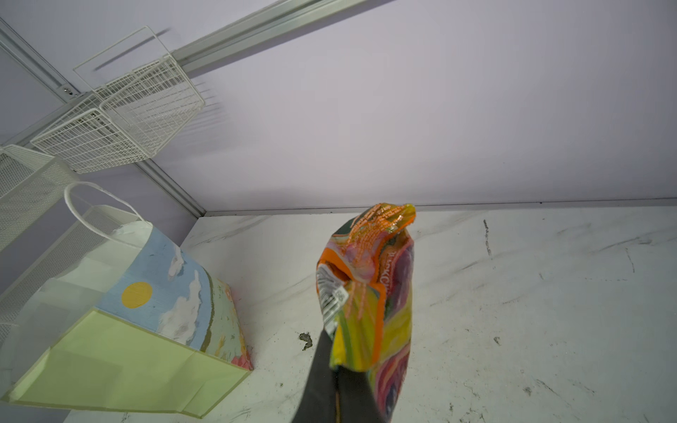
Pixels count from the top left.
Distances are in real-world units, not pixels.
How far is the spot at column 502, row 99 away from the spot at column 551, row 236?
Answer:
~23.2 cm
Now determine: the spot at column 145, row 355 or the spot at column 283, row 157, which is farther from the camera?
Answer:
the spot at column 283, row 157
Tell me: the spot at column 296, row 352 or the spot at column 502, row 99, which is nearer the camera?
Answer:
the spot at column 502, row 99
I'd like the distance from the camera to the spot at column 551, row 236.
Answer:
~39.4 cm
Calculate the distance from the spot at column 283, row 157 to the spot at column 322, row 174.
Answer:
~9.7 cm
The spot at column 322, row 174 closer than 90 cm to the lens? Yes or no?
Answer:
yes
